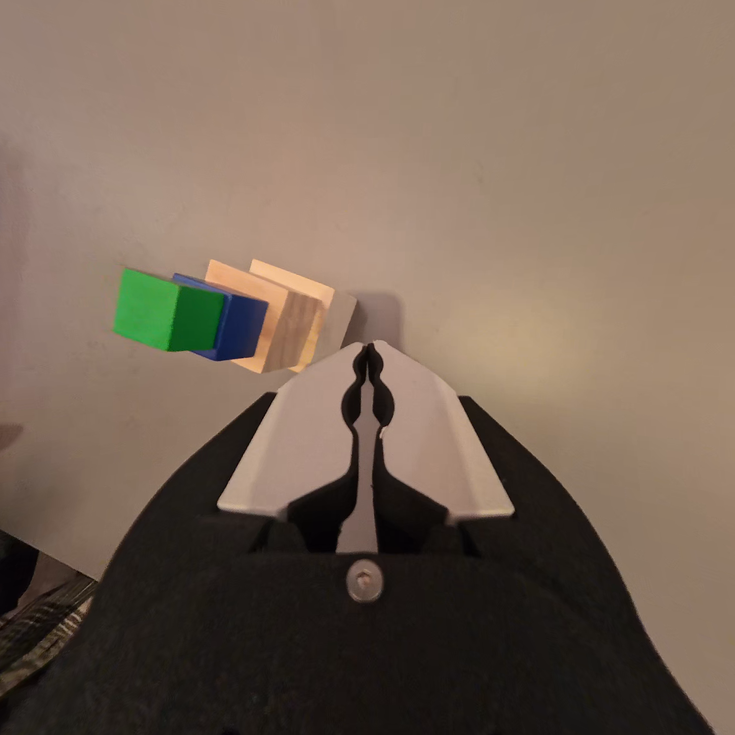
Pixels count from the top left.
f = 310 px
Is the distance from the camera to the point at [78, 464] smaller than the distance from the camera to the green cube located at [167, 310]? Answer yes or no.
No
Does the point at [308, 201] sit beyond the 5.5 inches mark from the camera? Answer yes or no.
Yes
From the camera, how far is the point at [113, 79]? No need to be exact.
23 centimeters
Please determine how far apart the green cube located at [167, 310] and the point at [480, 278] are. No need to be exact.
17 centimeters
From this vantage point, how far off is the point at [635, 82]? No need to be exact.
17 centimeters
